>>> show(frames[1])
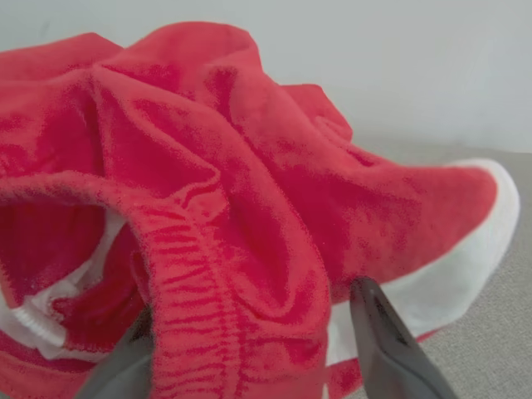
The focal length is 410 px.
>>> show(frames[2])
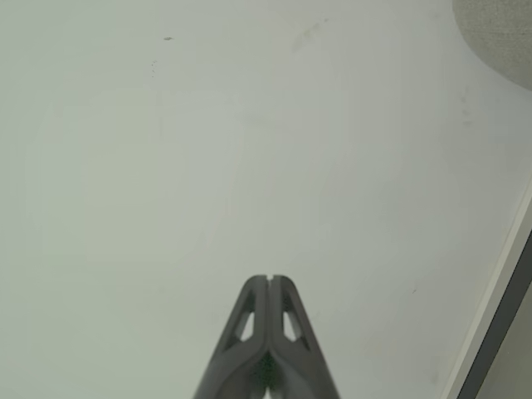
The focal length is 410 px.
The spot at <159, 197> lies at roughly 0.573 meters from the camera.
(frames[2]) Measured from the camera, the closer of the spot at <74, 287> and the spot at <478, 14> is the spot at <478, 14>.
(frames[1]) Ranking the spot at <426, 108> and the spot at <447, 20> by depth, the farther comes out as the spot at <426, 108>.
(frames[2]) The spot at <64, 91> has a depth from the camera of 0.524 meters.
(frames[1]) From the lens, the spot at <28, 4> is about 0.360 meters away.
